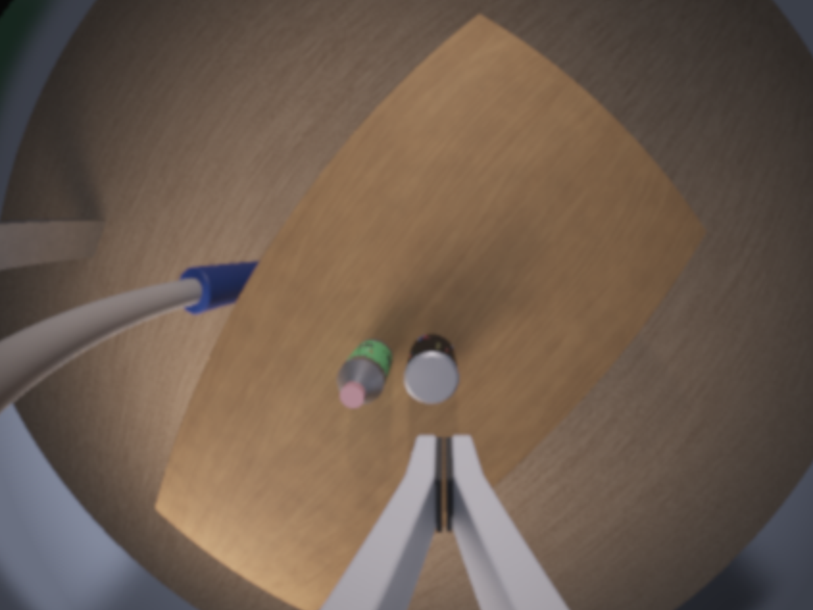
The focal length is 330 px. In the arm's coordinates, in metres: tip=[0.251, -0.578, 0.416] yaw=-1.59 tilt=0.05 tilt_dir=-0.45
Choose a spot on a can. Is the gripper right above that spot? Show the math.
Can: at (431, 370)
Where the gripper would land: (436, 297)
Error right in the picture ≈ -0.008 m
Error up in the picture ≈ -0.082 m
Picture right, in the arm's axes = (cos(yaw), sin(yaw)) = (cos(-1.59), sin(-1.59)) = (-0.019, -1.000)
Picture up, in the arm's axes = (-sin(yaw), cos(yaw)) = (1.000, -0.019)
Move = error right · picture right + error up · picture up = -0.008 · (-0.019, -1.000) + (-0.082) · (1.000, -0.019) = (-0.082, 0.010) m
New position = tip + move = (0.251, -0.578) + (-0.082, 0.010) = (0.169, -0.568) m
Length of the move = √((-0.082)² + 0.010²) = 0.083 m
Lined up (within 0.02 m)? 0.083 ≥ 0.02, so no
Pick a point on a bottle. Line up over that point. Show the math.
Bottle: at (364, 374)
Where the gripper would land: (436, 297)
Error right in the picture ≈ -0.094 m
Error up in the picture ≈ -0.081 m
Picture right, in the arm's axes = (cos(yaw), sin(yaw)) = (cos(-1.59), sin(-1.59)) = (-0.019, -1.000)
Picture up, in the arm's axes = (-sin(yaw), cos(yaw)) = (1.000, -0.019)
Move = error right · picture right + error up · picture up = -0.094 · (-0.019, -1.000) + (-0.081) · (1.000, -0.019) = (-0.079, 0.096) m
New position = tip + move = (0.251, -0.578) + (-0.079, 0.096) = (0.172, -0.482) m
Length of the move = √((-0.079)² + 0.096²) = 0.124 m
Lined up before moving (within 0.02 m)? 0.124 ≥ 0.02, so no
